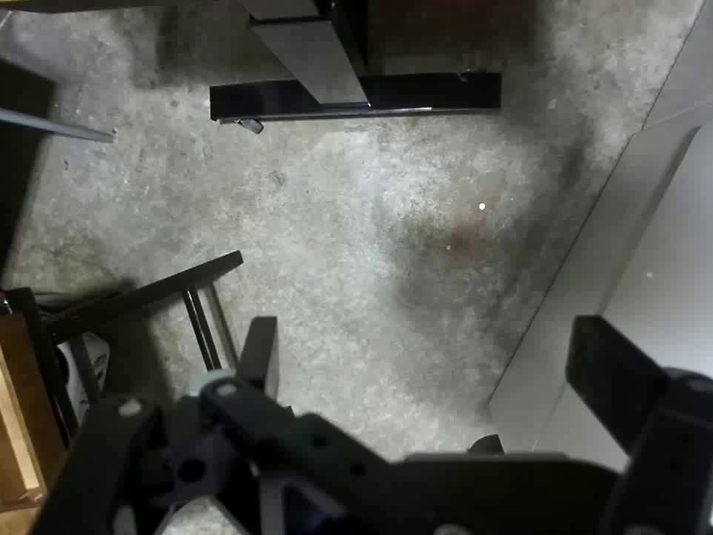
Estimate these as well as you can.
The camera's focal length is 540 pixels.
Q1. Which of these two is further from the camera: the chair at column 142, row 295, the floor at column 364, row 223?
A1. The floor

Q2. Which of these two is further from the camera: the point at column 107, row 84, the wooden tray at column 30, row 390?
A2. The point at column 107, row 84

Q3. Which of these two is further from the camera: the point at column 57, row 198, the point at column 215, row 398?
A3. The point at column 57, row 198

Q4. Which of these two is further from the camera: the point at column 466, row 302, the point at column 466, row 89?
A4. The point at column 466, row 302

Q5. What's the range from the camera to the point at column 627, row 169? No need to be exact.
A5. About 113 cm

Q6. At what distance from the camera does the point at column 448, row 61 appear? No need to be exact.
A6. About 122 cm

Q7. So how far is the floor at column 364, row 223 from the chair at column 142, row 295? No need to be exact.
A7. About 54 cm

